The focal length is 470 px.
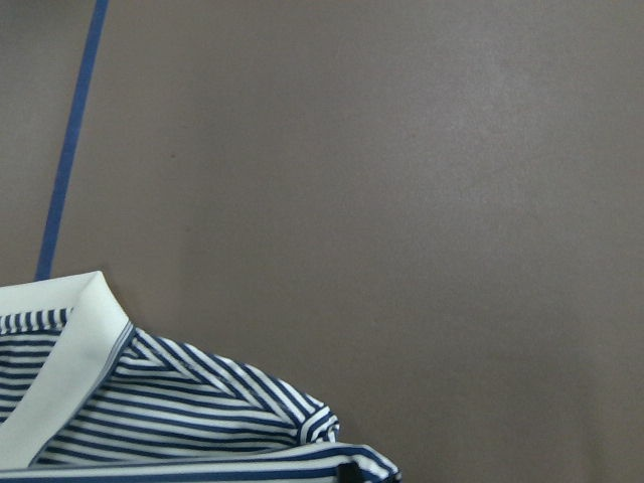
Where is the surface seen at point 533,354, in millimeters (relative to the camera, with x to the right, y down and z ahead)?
(109, 60, 242)

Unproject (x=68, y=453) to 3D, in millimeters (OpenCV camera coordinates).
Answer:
(-137, 115, 250)

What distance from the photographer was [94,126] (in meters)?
0.308

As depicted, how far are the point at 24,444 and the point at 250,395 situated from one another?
128mm

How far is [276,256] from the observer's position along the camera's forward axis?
0.891 feet

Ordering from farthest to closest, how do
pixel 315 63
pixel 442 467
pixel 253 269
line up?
pixel 315 63 > pixel 253 269 > pixel 442 467

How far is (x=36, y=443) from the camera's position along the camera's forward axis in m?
0.252

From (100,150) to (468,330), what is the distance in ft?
0.830

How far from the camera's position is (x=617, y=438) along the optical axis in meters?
0.228

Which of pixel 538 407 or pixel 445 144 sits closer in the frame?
pixel 538 407

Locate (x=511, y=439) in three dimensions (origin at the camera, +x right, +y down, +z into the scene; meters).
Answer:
(0.094, 0.100, 0.233)

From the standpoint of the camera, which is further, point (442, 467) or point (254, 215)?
point (254, 215)

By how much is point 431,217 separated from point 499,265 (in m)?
0.045

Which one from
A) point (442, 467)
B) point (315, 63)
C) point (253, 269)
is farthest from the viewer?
point (315, 63)

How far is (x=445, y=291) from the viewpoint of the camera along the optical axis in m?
0.255

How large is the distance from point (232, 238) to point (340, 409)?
4.50 inches

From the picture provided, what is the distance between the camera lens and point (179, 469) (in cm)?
20.4

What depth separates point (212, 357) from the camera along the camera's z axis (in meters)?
0.256

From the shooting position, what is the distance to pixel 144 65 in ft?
1.032

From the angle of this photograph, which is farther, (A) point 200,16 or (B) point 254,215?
(A) point 200,16

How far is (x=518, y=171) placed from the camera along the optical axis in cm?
26.7

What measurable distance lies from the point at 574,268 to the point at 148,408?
24.1cm

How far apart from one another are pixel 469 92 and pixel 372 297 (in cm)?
13.9
